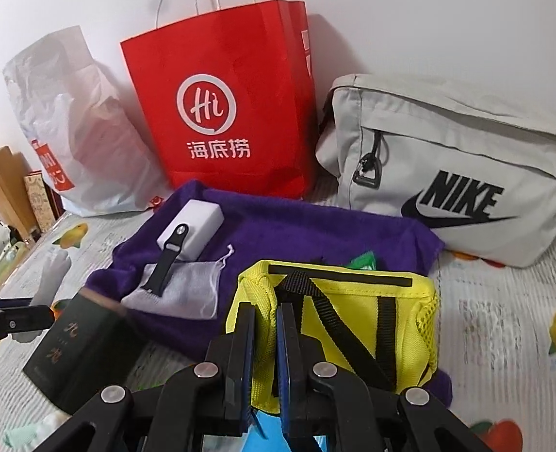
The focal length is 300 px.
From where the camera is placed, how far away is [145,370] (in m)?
0.250

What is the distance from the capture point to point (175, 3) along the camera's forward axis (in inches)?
14.14

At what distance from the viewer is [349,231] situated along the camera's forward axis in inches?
13.55

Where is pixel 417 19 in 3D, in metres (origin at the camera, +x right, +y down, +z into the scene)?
(0.195, -0.284, 0.306)

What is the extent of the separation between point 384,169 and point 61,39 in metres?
0.459

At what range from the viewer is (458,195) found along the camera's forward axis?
10.77 inches

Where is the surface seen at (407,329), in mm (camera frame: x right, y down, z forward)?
(55, 43, 111)

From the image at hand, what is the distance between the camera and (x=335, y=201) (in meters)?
0.421

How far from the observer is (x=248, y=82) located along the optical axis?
0.316 meters

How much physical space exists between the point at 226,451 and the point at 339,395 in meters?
0.194

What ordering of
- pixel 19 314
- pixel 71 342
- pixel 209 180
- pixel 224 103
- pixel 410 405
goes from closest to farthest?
pixel 410 405
pixel 19 314
pixel 71 342
pixel 224 103
pixel 209 180

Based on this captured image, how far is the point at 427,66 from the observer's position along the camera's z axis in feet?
1.131

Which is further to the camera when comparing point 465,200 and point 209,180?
point 209,180

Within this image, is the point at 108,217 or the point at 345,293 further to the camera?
the point at 108,217

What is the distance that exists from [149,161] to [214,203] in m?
0.148

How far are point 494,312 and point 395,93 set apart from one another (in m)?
0.253

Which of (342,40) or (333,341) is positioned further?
(342,40)

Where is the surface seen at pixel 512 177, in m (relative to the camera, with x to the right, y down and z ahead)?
(0.253, -0.053, 0.245)

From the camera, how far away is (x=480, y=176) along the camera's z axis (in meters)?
0.258

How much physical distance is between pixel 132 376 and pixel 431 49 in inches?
21.46

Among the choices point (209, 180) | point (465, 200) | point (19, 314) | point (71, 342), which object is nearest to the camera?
point (19, 314)

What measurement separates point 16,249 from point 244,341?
4.026 ft

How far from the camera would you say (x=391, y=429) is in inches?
2.39
